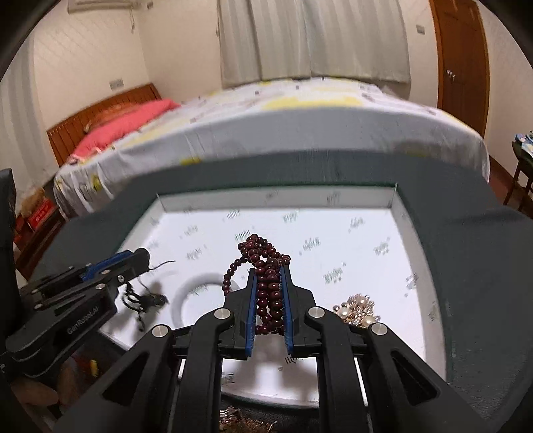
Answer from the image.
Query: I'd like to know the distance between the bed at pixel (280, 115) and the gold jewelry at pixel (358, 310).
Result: A string stretched from the bed at pixel (280, 115) to the gold jewelry at pixel (358, 310) would measure 41.4 centimeters.
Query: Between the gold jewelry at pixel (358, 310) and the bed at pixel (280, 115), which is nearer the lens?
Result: Between the bed at pixel (280, 115) and the gold jewelry at pixel (358, 310), the lens is nearest to the gold jewelry.
